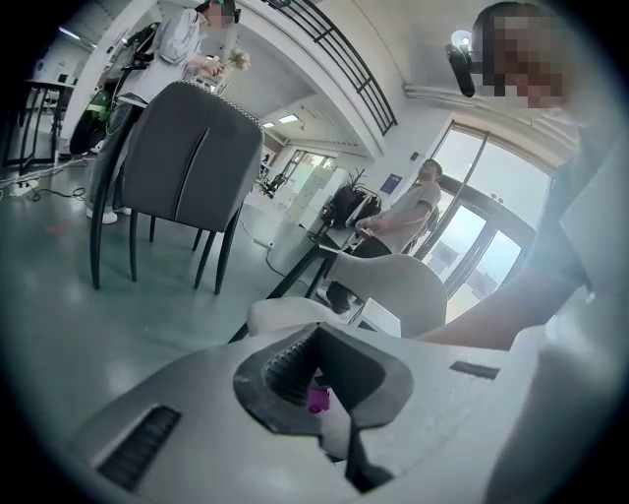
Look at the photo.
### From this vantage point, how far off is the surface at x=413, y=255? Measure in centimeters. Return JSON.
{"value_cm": 260.1}

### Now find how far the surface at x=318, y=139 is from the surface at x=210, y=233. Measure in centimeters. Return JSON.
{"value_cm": 547.8}

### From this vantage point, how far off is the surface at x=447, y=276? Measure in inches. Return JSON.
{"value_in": 83.1}

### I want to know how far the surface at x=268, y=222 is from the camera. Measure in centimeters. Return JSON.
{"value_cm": 243.4}

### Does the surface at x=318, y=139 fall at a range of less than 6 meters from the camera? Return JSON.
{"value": true}

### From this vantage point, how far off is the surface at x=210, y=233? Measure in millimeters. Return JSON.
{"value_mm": 568}

